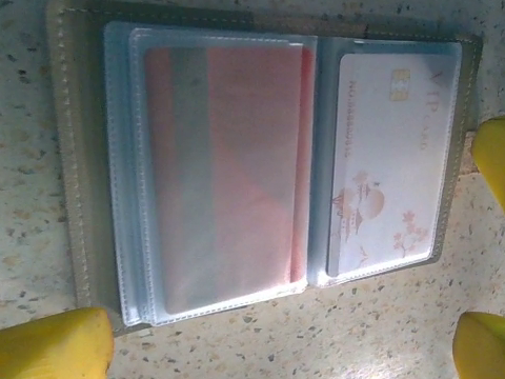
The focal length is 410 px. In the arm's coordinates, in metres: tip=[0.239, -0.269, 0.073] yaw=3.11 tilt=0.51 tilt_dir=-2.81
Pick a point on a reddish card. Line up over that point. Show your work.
Reddish card: pixel (224, 173)
Where the gripper would land: (212, 247)
Offset right in the picture ~ 0.005 m
Offset up in the picture ~ 0.025 m
Picture right, in the arm's axes = (cos(yaw), sin(yaw)) = (cos(3.11), sin(3.11)) = (-1.000, 0.032)
Picture up, in the arm's axes = (-sin(yaw), cos(yaw)) = (-0.032, -1.000)
Move = offset right * picture right + offset up * picture up = 0.005 * (-1.000, 0.032) + 0.025 * (-0.032, -1.000) = (-0.006, -0.025) m
Goal = tip + move = (0.239, -0.269) + (-0.006, -0.025) = (0.233, -0.294) m
Distance to move = sqrt((-0.006)**2 + (-0.025)**2) = 0.026 m
Lined up before moving (within 0.02 m)? 0.026 >= 0.02, so no
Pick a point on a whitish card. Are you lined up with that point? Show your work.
Whitish card: pixel (391, 173)
Where the gripper would land: (212, 247)
Offset right in the picture ~ 0.074 m
Offset up in the picture ~ 0.016 m
Picture right, in the arm's axes = (cos(yaw), sin(yaw)) = (cos(3.11), sin(3.11)) = (-1.000, 0.032)
Picture up, in the arm's axes = (-sin(yaw), cos(yaw)) = (-0.032, -1.000)
Move = offset right * picture right + offset up * picture up = 0.074 * (-1.000, 0.032) + 0.016 * (-0.032, -1.000) = (-0.075, -0.014) m
Goal = tip + move = (0.239, -0.269) + (-0.075, -0.014) = (0.164, -0.283) m
Distance to move = sqrt((-0.075)**2 + (-0.014)**2) = 0.076 m
Lined up (within 0.02 m)? 0.076 >= 0.02, so no
